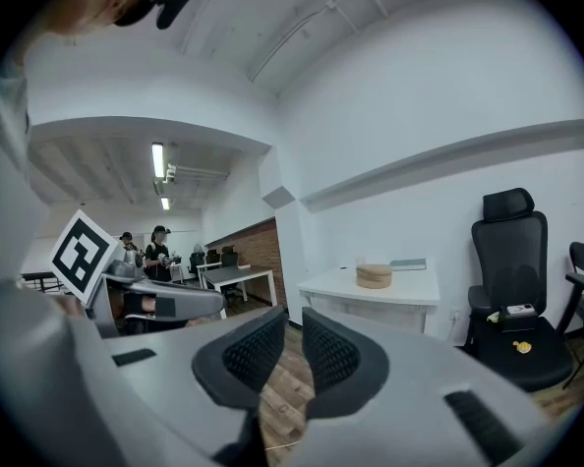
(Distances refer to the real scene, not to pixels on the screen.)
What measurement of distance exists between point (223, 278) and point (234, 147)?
1537 mm

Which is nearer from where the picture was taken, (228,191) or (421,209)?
(421,209)

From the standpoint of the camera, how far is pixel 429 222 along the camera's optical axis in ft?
2.628

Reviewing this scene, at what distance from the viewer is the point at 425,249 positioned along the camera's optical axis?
82.9 cm

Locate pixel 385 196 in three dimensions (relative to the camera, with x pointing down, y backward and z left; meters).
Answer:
(-0.289, -1.018, -0.724)

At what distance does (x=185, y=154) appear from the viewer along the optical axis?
2.591 m

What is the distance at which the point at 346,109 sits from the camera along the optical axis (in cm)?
100.9

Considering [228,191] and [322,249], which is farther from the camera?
[228,191]

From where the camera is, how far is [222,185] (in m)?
3.675

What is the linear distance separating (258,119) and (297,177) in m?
0.857

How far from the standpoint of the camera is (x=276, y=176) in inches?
58.45

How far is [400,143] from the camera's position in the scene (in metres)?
0.762

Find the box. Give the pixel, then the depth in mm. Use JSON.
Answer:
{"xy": [375, 275], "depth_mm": 661}

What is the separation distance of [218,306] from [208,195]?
5.968 m

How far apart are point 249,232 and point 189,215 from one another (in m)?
4.945

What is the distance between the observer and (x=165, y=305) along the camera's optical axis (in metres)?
0.102

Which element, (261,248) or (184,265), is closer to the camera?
(261,248)

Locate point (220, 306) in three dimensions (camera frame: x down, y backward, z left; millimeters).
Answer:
(77, -139, 76)
